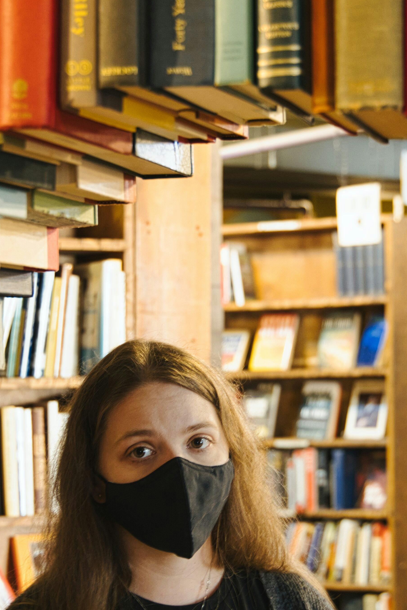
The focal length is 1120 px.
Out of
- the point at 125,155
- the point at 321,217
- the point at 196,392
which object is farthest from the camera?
the point at 321,217

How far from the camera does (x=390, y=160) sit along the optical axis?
333 inches

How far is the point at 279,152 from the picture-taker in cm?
797

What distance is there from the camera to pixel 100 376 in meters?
1.79

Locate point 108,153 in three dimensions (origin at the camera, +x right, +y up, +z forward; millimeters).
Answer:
(-85, 136, 1017)

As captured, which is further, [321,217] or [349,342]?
[321,217]

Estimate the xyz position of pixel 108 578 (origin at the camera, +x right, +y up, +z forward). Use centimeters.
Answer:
(-15, -42, 170)

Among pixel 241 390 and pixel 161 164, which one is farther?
pixel 241 390

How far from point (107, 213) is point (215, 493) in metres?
2.19

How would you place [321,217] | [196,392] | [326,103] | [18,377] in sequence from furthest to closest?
[321,217], [18,377], [196,392], [326,103]

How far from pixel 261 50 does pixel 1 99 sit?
21 centimetres

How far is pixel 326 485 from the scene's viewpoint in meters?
5.65

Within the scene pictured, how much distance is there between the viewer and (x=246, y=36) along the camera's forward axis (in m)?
0.88

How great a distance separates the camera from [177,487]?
1.62m

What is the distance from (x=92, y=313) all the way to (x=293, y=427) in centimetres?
251

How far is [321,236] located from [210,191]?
2283mm

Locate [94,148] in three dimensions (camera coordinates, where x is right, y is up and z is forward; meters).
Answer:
(-0.10, 0.14, 0.99)

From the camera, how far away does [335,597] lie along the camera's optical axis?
18.2 ft

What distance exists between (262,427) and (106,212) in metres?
2.35

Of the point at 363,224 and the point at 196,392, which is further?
the point at 363,224

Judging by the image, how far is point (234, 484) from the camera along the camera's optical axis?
1.84 meters

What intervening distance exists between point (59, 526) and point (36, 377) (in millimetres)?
1726

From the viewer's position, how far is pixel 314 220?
227 inches
